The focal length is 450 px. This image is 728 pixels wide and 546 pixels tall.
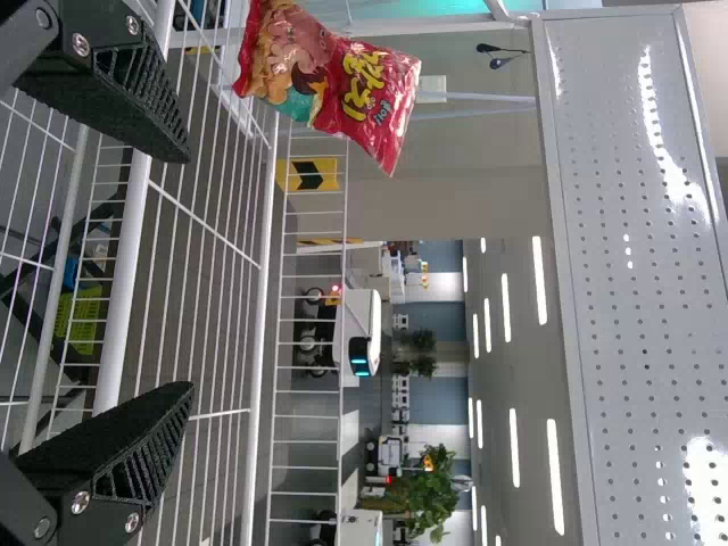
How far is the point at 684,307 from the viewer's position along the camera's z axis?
0.476 metres

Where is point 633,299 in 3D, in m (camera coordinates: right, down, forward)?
(0.287, 0.032, 0.485)

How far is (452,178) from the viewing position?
1716 mm

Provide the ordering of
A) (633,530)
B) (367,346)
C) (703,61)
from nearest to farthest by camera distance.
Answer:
(633,530) → (703,61) → (367,346)

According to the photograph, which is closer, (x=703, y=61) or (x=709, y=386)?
(x=709, y=386)

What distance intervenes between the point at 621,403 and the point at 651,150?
29.9 cm

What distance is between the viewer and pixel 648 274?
19.26 inches

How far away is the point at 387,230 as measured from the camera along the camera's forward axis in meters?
2.245

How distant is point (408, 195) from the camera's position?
1863mm

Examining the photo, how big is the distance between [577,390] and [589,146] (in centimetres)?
29.0

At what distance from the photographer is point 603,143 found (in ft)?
1.762

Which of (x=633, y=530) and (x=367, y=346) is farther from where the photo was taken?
(x=367, y=346)

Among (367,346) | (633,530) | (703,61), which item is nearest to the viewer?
(633,530)

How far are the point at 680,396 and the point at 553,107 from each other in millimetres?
359

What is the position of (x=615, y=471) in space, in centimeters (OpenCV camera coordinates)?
(24.4, 20.0, 43.9)

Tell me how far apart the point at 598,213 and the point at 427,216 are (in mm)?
1571

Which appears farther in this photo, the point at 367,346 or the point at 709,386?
the point at 367,346

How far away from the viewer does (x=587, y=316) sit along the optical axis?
19.14 inches

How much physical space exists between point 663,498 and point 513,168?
4.516 ft

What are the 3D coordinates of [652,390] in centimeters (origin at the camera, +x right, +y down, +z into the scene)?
(29.1, 12.4, 45.6)

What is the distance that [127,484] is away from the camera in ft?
0.346

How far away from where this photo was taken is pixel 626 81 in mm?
555

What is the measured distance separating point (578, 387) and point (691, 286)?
0.167m
